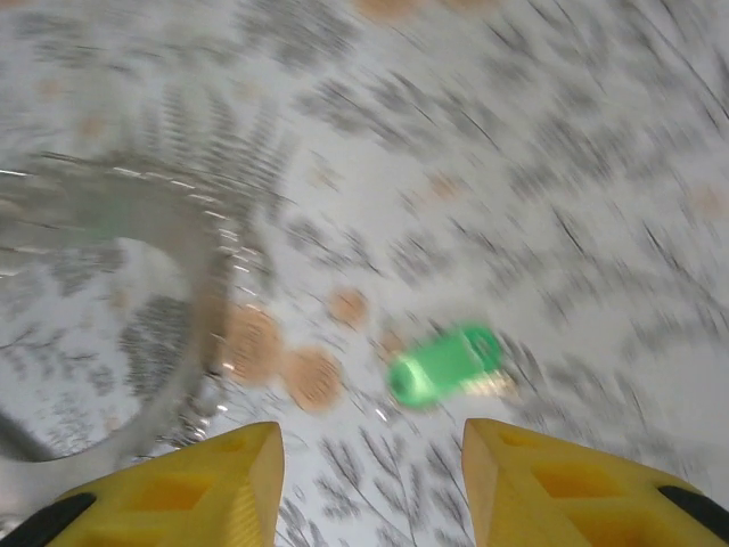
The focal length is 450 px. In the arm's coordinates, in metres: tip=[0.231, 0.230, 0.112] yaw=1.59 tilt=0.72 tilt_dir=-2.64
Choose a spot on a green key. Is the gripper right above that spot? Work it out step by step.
Green key: pixel (444, 365)
Spot straight below the gripper: (460, 400)
Gap right in the image ≈ -0.005 m
Gap up in the image ≈ 0.014 m
Image right, in the arm's axes = (cos(yaw), sin(yaw)) = (cos(1.59), sin(1.59)) = (-0.019, 1.000)
Image up, in the arm's axes = (-sin(yaw), cos(yaw)) = (-1.000, -0.019)
Move = gap right · image right + gap up · image up = -0.005 · (-0.019, 1.000) + 0.014 · (-1.000, -0.019) = (-0.014, -0.005) m
Goal = tip + move = (0.231, 0.230) + (-0.014, -0.005) = (0.217, 0.225) m
Length of the move = √((-0.014)² + (-0.005)²) = 0.015 m
Lined up (within 0.02 m)? 0.015 < 0.02, so yes
